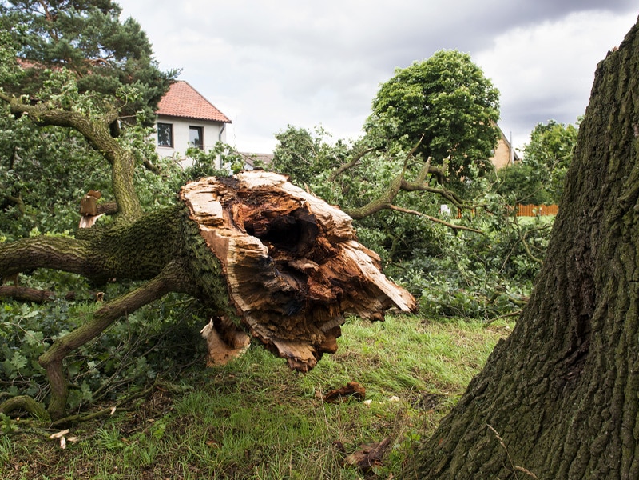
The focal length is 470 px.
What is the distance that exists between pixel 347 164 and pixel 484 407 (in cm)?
586

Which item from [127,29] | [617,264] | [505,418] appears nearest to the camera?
[617,264]

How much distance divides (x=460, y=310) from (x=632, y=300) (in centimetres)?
417

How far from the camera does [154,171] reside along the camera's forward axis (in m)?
7.10

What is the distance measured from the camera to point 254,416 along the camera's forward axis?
2826mm

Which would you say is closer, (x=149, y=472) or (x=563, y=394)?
(x=563, y=394)

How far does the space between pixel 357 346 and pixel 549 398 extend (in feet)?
8.61

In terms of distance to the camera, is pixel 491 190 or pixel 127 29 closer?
pixel 491 190

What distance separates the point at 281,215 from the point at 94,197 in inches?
157

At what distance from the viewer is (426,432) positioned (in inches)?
99.9

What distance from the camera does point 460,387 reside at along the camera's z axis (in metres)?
3.30

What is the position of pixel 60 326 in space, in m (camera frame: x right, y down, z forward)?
(-1.99, 0.66, 3.64)

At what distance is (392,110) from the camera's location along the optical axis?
25669 millimetres

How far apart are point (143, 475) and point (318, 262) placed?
1.41 metres

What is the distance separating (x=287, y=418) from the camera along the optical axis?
2789 millimetres

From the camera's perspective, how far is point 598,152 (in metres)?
1.57

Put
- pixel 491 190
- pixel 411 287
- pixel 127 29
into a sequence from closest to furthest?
pixel 411 287 → pixel 491 190 → pixel 127 29

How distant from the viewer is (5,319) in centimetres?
347

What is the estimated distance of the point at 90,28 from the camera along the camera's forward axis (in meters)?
15.2

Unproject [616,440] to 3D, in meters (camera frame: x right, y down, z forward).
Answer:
(0.86, 0.58, 1.35)

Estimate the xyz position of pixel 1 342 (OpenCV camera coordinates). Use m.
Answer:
(-2.26, 0.73, 3.38)

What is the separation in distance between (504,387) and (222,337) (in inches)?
96.4

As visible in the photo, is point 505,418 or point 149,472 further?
point 149,472
